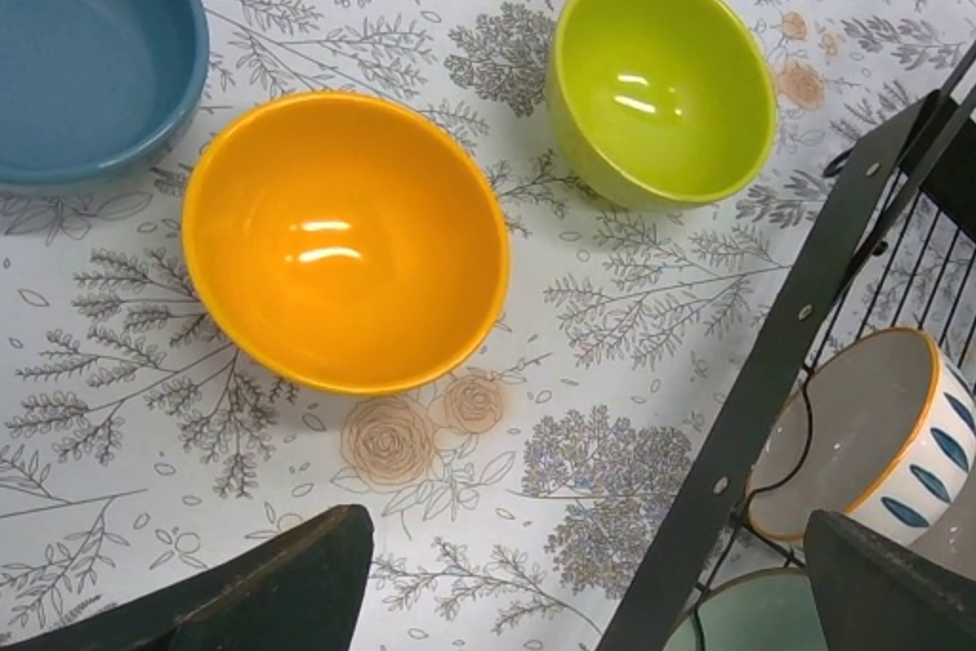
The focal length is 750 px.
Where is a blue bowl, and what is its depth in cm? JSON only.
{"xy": [77, 69], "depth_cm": 27.8}
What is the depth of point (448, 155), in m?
0.282
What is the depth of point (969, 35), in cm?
50.9
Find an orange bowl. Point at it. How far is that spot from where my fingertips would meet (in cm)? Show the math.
Where the fingertips would meet: at (587, 525), depth ≈ 14.9 cm
Orange bowl: at (345, 238), depth ≈ 29.2 cm
Forward = object depth - fingertip depth = 29.2 - 14.9 = 14.3 cm
Right of the fingertips ≈ -9.6 cm
Down from the fingertips ≈ -9.5 cm
Total distance = √(forward² + right² + down²) = √(14.3² + (-9.6)² + (-9.5)²) = 19.7 cm
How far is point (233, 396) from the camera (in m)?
0.293
